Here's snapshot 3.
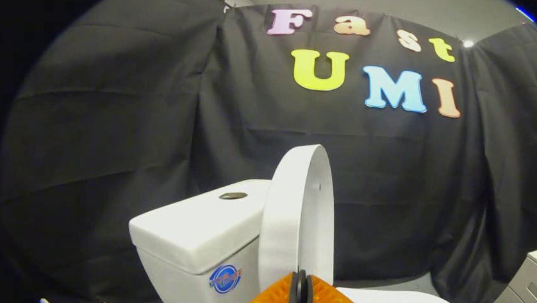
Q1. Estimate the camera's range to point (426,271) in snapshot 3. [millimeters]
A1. 787 millimetres

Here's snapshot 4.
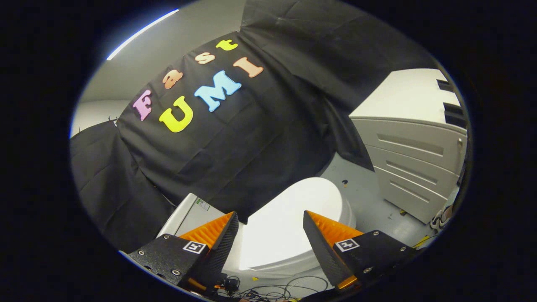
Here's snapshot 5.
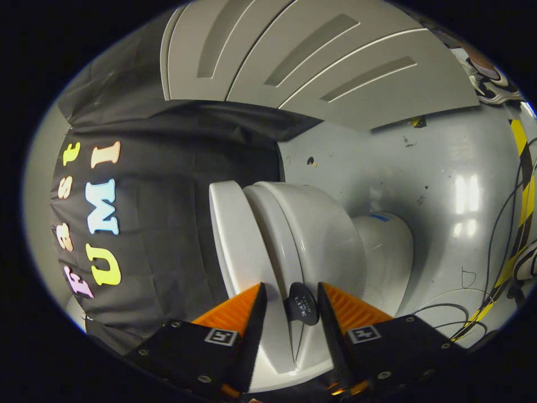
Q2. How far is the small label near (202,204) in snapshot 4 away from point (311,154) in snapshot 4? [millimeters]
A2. 947 millimetres

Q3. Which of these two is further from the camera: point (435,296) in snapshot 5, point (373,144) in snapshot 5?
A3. point (373,144) in snapshot 5

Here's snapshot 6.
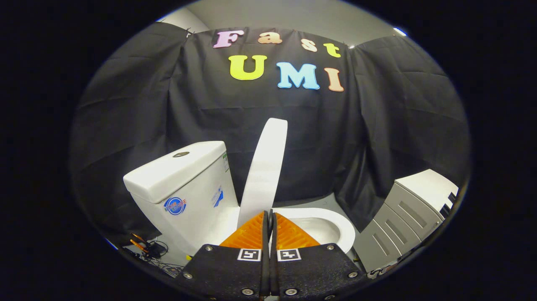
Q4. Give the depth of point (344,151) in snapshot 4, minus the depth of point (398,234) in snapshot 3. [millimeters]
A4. 190 millimetres

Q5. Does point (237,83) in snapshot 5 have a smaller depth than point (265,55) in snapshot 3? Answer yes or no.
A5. yes

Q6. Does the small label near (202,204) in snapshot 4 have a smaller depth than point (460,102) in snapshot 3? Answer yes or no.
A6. yes

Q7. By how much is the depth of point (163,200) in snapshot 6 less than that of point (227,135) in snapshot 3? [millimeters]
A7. 933 millimetres

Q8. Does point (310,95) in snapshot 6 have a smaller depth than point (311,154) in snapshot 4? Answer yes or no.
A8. yes

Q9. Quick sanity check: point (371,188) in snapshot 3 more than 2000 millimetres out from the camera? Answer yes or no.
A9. no

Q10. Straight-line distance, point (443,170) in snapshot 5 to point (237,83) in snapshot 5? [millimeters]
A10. 429 millimetres

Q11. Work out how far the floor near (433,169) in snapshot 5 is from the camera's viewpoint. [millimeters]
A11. 266 millimetres

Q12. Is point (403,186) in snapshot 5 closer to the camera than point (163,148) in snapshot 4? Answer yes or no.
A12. yes

